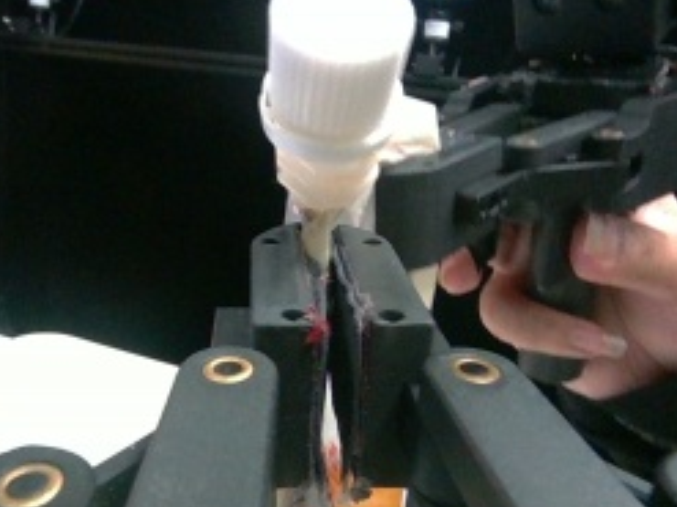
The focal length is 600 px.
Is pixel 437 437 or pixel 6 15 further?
pixel 6 15

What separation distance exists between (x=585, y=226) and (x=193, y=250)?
1.094m

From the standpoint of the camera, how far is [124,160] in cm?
122.9

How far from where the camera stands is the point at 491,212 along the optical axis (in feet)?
0.489

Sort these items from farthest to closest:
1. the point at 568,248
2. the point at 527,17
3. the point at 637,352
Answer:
the point at 637,352 → the point at 527,17 → the point at 568,248

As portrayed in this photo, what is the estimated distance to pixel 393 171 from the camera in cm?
13.3

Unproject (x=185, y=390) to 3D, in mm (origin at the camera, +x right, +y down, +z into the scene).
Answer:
(-18, 16, 66)

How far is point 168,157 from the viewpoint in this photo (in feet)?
3.939

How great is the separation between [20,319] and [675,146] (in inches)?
57.94

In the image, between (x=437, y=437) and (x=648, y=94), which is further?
(x=648, y=94)

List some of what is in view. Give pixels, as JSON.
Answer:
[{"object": "white screw cap", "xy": [338, 23]}]

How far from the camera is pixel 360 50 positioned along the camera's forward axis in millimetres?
68

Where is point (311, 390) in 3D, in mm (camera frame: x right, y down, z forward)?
(-4, 19, 81)

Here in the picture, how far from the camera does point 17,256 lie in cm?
132.9

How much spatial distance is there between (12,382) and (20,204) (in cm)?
110.7

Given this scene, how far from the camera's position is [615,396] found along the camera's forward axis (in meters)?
0.250

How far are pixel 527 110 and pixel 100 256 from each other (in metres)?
1.221

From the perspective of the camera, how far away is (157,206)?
1218 mm
